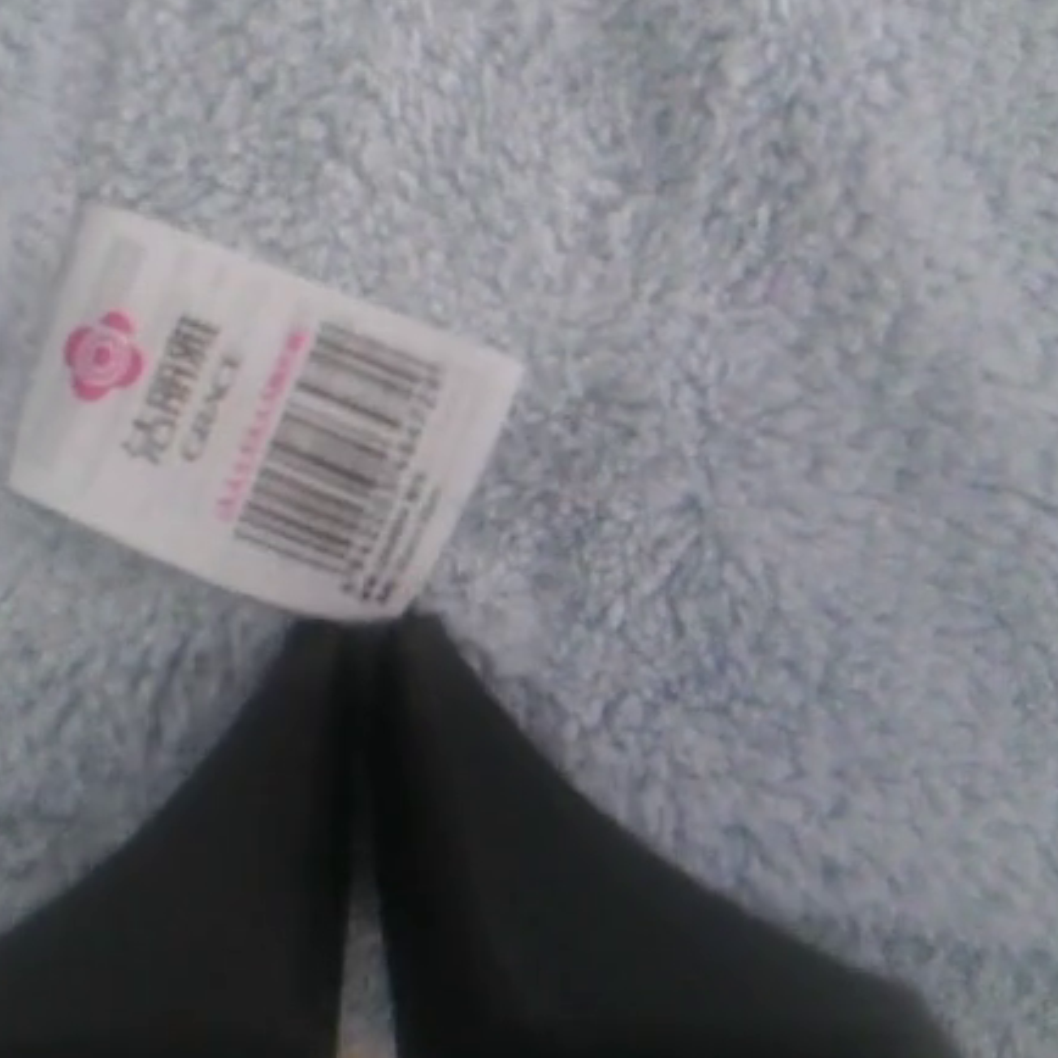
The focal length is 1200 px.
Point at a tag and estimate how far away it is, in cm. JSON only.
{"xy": [284, 440], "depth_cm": 12.2}
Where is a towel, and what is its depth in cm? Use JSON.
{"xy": [783, 186], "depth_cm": 12.8}
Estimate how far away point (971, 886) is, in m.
0.126
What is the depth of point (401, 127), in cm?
12.5
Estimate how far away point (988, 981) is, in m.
0.126
